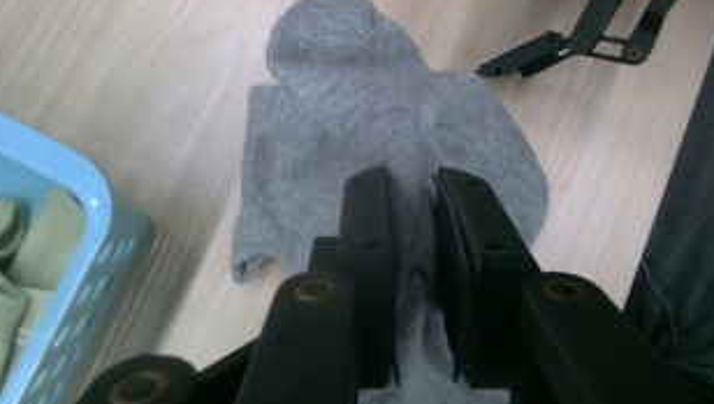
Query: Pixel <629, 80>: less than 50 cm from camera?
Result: yep
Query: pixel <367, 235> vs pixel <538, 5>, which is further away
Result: pixel <538, 5>
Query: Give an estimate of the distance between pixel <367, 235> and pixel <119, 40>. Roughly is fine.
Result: around 20 cm
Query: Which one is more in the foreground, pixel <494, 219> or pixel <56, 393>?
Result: pixel <494, 219>
